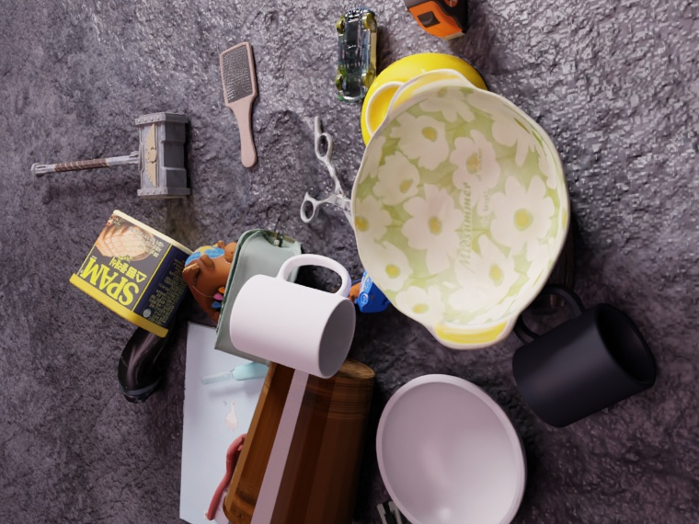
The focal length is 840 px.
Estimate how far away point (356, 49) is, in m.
0.793
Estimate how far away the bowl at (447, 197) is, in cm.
67.5
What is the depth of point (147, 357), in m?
1.026
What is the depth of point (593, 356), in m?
0.619
